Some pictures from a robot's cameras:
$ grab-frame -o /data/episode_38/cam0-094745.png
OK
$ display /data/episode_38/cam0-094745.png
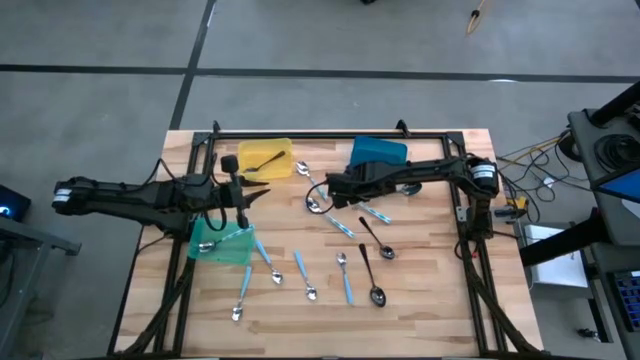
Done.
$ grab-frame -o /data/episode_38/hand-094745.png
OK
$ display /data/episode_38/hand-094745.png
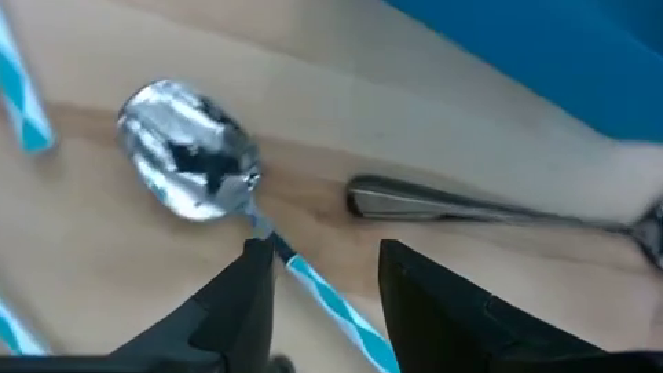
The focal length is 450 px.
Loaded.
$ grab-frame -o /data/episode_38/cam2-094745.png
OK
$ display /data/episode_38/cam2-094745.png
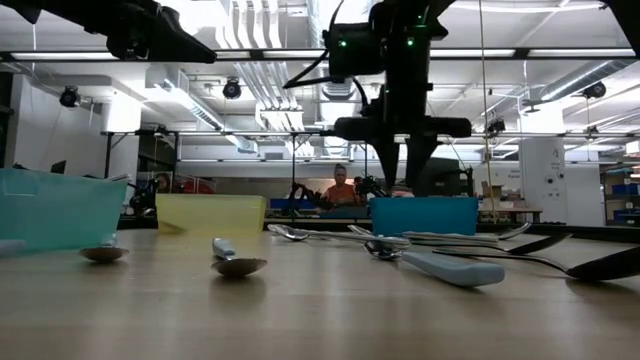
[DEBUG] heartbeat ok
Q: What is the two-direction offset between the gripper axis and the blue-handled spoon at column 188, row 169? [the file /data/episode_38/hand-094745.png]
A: Move 5.1 cm to the left and 0.3 cm up to align with the blue-handled spoon at column 188, row 169.
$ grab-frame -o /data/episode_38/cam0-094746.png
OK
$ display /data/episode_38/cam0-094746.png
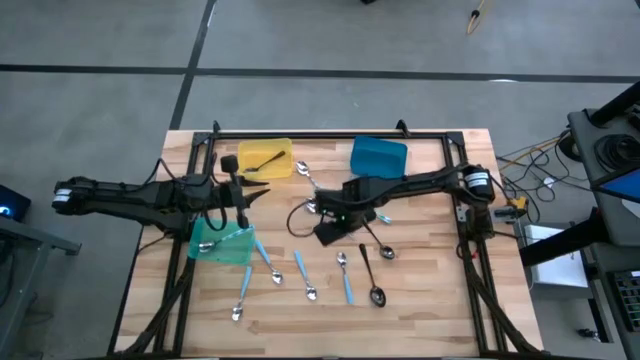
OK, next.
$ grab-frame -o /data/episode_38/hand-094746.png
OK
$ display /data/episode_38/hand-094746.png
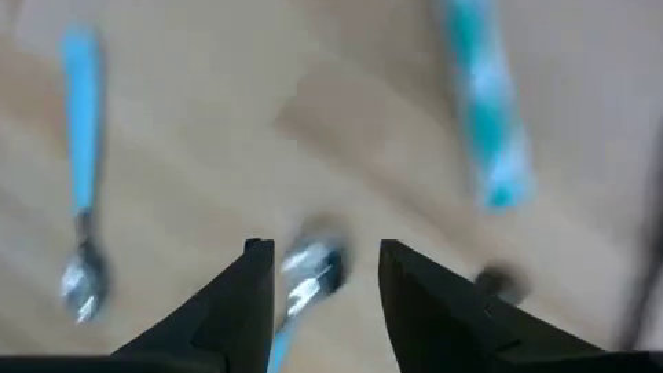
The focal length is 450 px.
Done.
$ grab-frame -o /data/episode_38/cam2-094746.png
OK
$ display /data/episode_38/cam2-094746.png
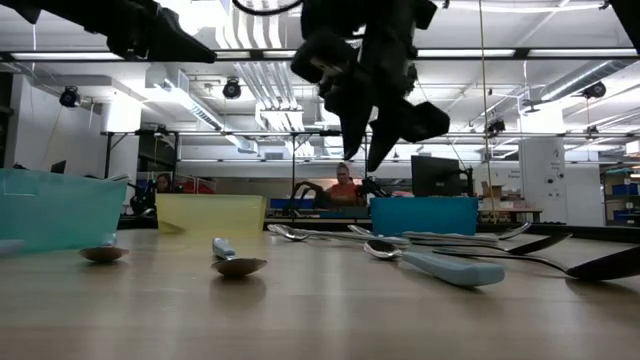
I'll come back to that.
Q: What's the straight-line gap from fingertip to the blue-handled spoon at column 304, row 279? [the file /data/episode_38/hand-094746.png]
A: I'd put it at 10.6 cm.
